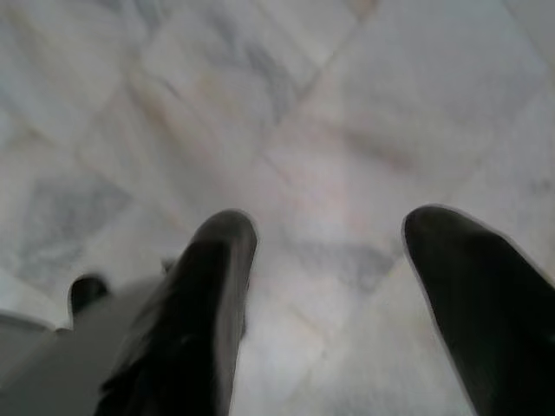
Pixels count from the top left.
How far is pixel <381, 337> from me, looking through this camera? In millimetres, please. Format: JSON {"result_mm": 642}
is the camera less than 400 mm away from pixel <272, 370>
Format: JSON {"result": false}
Pixel <427, 388> nearer to the lens than pixel <426, 239>? Format: JSON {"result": false}
From where this photo was taken, how far away is pixel <398, 68>? In millimetres, please. Format: JSON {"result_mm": 623}
depth of pixel <332, 381>
In millimetres, please. Format: JSON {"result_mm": 649}
From the camera, how far is pixel <259, 73>? In millimetres, please. Format: JSON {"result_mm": 622}
